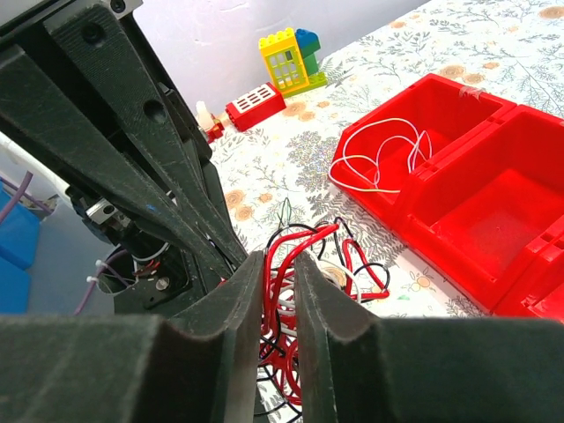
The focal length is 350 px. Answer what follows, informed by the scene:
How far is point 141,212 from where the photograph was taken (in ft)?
0.486

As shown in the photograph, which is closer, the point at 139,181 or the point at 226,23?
the point at 139,181

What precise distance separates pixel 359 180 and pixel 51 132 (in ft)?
1.083

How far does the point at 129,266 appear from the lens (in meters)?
0.521

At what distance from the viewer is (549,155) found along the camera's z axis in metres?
0.344

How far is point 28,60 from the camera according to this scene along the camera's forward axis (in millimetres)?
117

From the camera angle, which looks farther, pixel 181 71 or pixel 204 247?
pixel 181 71

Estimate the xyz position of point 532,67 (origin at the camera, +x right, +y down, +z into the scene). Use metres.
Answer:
(0.364, -0.215, 0.497)

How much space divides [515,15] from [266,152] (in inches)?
19.44

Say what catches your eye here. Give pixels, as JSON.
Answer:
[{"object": "separate white cable", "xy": [377, 159]}]

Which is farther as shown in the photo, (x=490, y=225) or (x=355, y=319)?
(x=490, y=225)

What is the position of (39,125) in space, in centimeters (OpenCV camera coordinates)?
(-8.9, -3.3, 12.5)

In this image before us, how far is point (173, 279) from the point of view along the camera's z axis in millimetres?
458

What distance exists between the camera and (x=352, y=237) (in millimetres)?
410

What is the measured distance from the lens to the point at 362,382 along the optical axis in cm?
5.2

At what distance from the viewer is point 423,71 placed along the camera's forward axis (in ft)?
1.894

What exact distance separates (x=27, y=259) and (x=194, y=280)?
343 mm

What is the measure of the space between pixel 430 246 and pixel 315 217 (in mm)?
158
